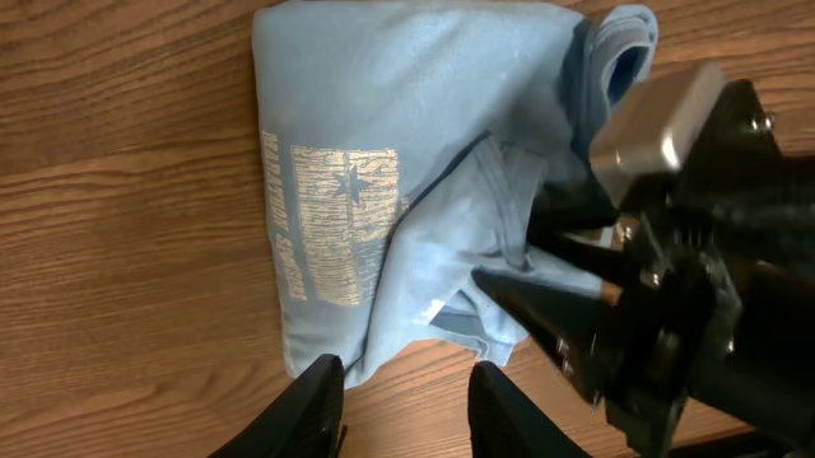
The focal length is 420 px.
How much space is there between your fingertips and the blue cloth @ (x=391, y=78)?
Approx. 13.4 cm

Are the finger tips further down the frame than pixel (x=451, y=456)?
No

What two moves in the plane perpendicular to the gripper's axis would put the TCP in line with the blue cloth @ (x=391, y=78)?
0.7 cm to the left and 5.2 cm up

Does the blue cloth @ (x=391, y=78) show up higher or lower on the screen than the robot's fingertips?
Higher

